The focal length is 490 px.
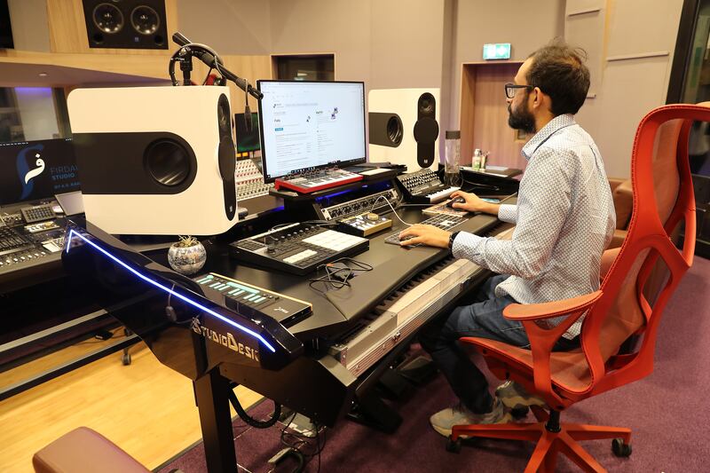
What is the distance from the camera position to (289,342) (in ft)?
2.92

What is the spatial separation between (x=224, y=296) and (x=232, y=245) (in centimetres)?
48

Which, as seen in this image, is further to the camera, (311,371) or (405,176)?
(405,176)

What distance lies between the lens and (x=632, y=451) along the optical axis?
189 cm

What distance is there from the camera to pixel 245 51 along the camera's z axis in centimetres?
617

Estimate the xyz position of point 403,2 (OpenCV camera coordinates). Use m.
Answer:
(0.54, -2.59, 5.41)

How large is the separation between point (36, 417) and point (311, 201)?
1.58 metres

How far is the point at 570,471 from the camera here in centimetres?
178

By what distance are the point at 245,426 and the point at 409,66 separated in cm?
458

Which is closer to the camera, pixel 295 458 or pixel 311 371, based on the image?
pixel 311 371

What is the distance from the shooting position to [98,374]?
244 cm

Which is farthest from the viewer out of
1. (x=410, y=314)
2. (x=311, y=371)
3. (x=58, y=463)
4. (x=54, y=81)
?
(x=54, y=81)

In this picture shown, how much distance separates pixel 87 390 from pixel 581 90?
2.44 meters

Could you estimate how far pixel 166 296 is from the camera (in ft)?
3.58

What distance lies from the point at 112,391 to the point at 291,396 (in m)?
1.49

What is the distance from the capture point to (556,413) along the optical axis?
1.67 meters

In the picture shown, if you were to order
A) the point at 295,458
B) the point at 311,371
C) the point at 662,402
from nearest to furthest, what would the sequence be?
1. the point at 311,371
2. the point at 295,458
3. the point at 662,402

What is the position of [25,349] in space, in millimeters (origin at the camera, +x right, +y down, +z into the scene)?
(-1733, 593, 2570)

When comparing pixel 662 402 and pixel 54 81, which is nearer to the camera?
pixel 662 402

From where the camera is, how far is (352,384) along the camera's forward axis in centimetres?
108

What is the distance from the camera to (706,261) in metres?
3.93

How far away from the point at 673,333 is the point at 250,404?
7.77 ft

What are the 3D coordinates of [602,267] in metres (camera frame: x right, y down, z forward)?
(0.85, 0.11, 1.69)
